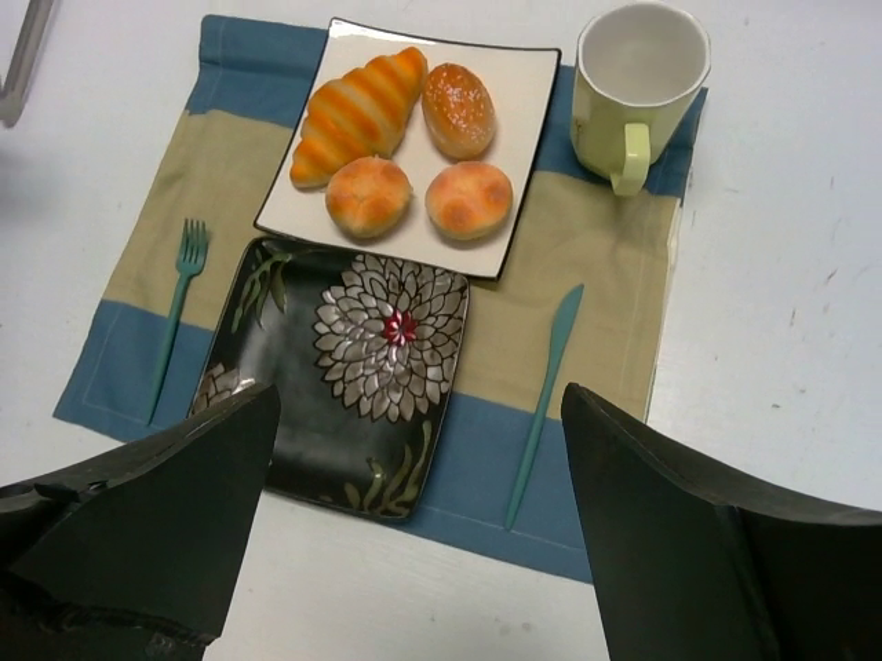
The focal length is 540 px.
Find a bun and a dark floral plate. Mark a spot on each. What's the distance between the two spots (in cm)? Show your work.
Bun: pixel (458, 103), depth ≈ 41.9 cm
Dark floral plate: pixel (353, 333), depth ≈ 43.0 cm
Difference across the image ≈ 19.8 cm
Depth difference = 43.0 - 41.9 = 1.1 cm
Straight-line distance = √(difference across the image² + depth difference²) = √(19.8² + 1.1²) = 19.8 cm
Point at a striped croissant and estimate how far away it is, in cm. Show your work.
Position in the image: (360, 110)
Opposite edges: (341, 78), (373, 154)
Span in the image = √((373 - 341)² + (154 - 78)²) = 82 px
Real span ≈ 6.8 cm
Depth = focal length · real span / span in the image = 540 · 6.8 / 82 = 44.8 cm
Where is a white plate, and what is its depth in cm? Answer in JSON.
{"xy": [516, 75], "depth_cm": 45.9}
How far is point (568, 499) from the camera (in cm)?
38.5
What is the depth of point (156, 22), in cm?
55.7
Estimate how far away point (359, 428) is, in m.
0.409
